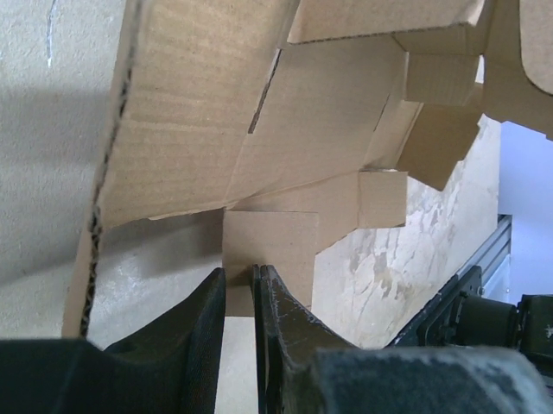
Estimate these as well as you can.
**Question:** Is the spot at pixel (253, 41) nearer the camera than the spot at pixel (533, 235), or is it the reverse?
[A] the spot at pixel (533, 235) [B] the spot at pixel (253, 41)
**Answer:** [B]

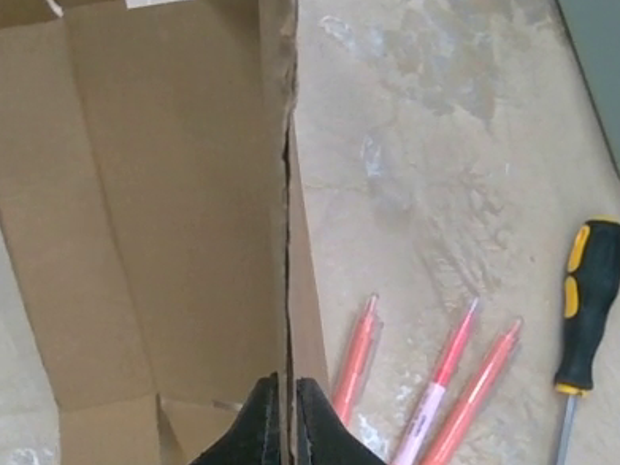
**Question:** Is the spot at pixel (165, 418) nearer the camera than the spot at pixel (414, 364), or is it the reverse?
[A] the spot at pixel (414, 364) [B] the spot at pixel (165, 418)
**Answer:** [B]

